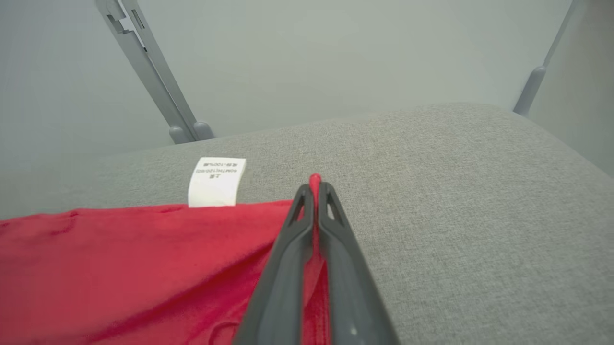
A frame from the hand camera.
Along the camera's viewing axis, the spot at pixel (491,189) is 199 mm out.
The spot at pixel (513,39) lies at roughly 559 mm from the camera.
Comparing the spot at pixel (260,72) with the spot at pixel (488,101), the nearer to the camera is the spot at pixel (260,72).
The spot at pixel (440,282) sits 148 mm from the camera.
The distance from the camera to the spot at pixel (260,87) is 577 mm.
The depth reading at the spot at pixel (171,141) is 651 mm.
